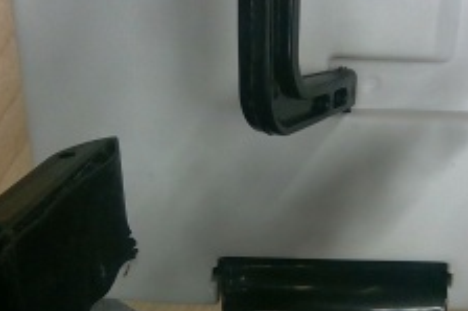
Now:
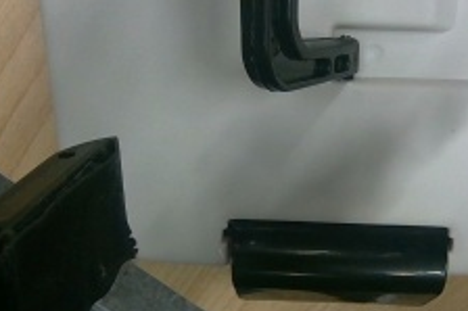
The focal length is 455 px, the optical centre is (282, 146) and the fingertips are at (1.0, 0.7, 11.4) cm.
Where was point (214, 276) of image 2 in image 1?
out of view
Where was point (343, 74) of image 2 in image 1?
[341, 107]
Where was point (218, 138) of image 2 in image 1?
[208, 172]
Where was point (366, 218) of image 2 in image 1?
[362, 254]
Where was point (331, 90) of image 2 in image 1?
[328, 125]
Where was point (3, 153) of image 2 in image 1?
out of view
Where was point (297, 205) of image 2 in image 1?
[290, 242]
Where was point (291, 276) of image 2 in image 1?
out of view
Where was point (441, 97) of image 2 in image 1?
[440, 129]
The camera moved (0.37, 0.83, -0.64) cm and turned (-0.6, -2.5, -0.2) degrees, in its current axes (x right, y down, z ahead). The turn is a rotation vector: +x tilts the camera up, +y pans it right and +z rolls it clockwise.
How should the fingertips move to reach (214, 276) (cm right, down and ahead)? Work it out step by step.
Match in image 1: out of view, so can't triangulate
Estimated depth ≈ 17.4 cm
Right of the camera = (x - centre x) × depth / focal length = (214 - 282) × 17.4 / 455 = -2.6 cm
Down from the camera = (y - centre y) × depth / focal length = (276 - 146) × 17.4 / 455 = 5.0 cm
From the fingertips = (right, down, depth) - fingertips = (-2.6, 5.0, 17.4) - (1.0, 0.7, 11.4) = (-3.6, 4.3, 6.0) cm
Between the fingers? no
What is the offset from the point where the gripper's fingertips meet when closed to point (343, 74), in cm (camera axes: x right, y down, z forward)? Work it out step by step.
Match in image 1: (341, 107)
Lens distortion: small
Corrected for the turn = (341, 107) rotated by (0.6, 2.5, 0.2) degrees = (362, 102)
Disparity in y = 102 - 74 = 28 px
Pixels from centre = 102 - 146 = -44 px
Depth = (focal length × move down - pixels from centre × move ahead) / disparity = (455 × 0.83 - (-44) × (-0.64)) / 28 = (377.65 - 28.16) / 28 = 349.49 / 28 = 12.5 cm
Right of the camera = (x - centre x) × depth / focal length = (343 - 282) × 12.5 / 455 = 1.7 cm
Down from the camera = (y - centre y) × depth / focal length = (74 - 146) × 12.5 / 455 = -2.0 cm
From the fingertips = (right, down, depth) - fingertips = (1.7, -2.0, 12.5) - (1.0, 0.7, 11.4) = (0.7, -2.7, 1.1) cm
Between the fingers? no
